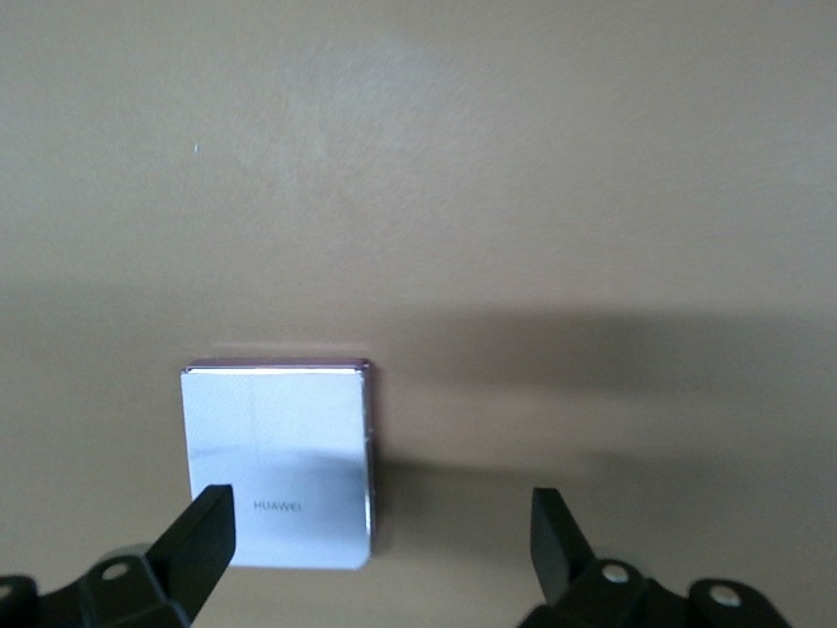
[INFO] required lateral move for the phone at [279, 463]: left
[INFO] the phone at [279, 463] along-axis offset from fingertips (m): 0.037
